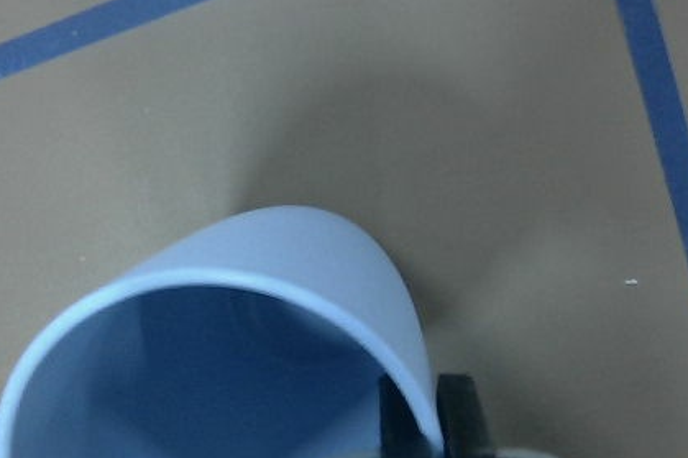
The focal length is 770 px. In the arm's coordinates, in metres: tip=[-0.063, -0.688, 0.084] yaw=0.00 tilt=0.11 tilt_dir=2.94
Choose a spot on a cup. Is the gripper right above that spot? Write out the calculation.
Cup: pixel (232, 360)
Spot straight below the gripper: (430, 419)
Offset right in the image: about -0.060 m
Offset up in the image: about -0.008 m (measured in the arm's xy plane; from this camera angle, the point appears above the landing spot)
Image right, in the arm's axes = (cos(yaw), sin(yaw)) = (cos(0.00), sin(0.00)) = (1.000, 0.000)
Image up, in the arm's axes = (-sin(yaw), cos(yaw)) = (0.000, 1.000)
Move = offset right * image right + offset up * image up = -0.060 * (1.000, 0.000) + (-0.008) * (0.000, 1.000) = (-0.060, -0.008) m
Goal = tip + move = (-0.063, -0.688) + (-0.060, -0.008) = (-0.123, -0.696) m
Distance to move = sqrt((-0.060)^2 + (-0.008)^2) = 0.061 m
Lined up (within 0.02 m)? 0.061 >= 0.02, so no
